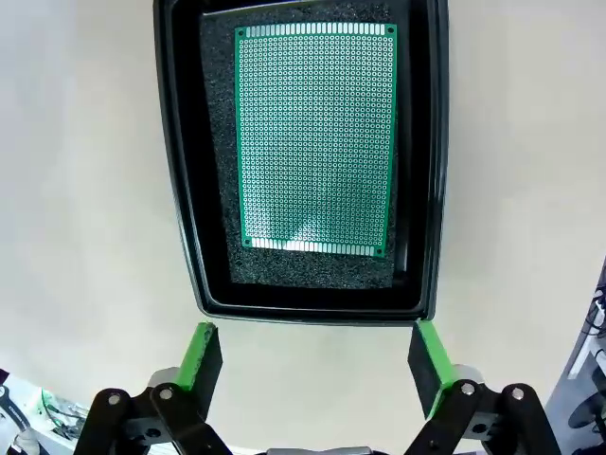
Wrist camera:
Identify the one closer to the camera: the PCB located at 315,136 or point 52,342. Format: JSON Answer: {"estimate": "PCB located at 315,136"}
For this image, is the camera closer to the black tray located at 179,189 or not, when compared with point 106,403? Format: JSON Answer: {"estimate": false}
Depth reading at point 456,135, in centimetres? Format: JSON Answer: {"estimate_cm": 16.7}
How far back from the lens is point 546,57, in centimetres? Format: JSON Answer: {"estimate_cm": 13.7}
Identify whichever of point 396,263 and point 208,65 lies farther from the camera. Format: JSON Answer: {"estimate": "point 396,263"}
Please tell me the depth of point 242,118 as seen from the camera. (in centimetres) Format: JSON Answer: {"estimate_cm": 17.0}
